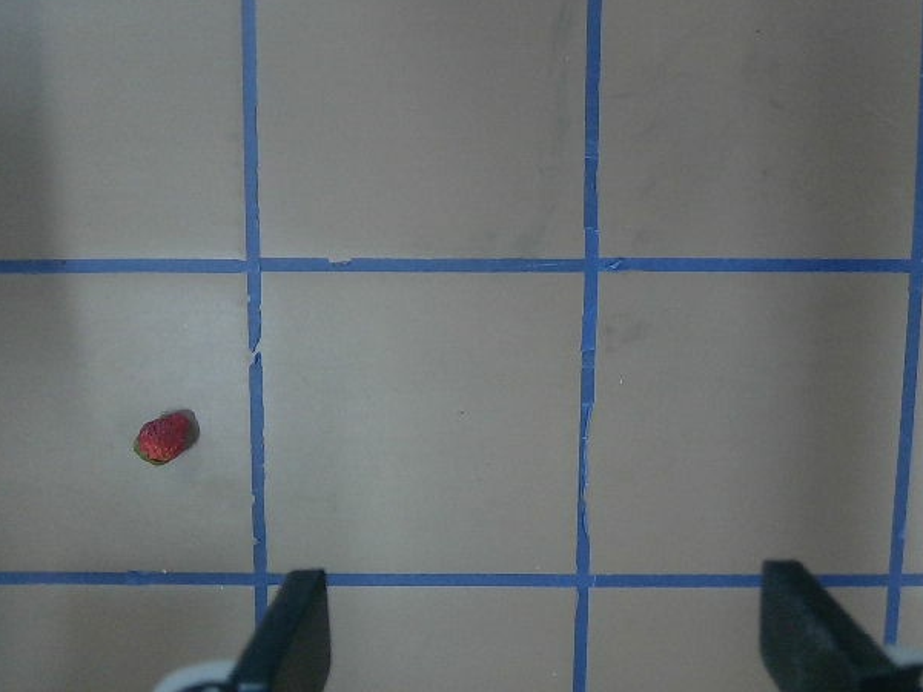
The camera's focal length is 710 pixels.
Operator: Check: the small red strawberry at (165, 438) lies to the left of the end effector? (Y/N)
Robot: Y
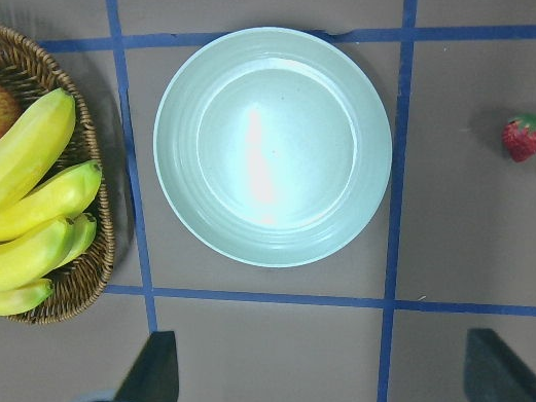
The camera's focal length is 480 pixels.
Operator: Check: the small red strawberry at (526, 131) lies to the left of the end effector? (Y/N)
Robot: N
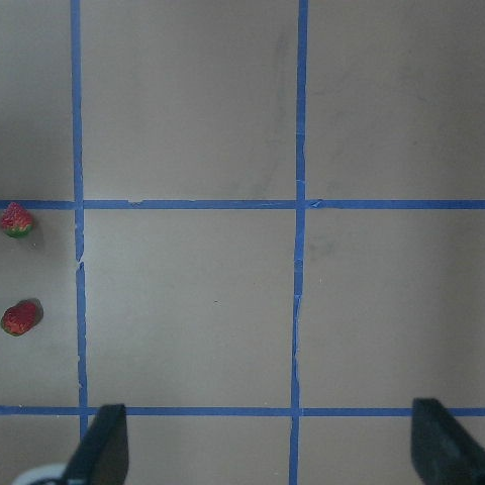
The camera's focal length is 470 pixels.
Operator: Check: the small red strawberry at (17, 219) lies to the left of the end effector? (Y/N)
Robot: Y
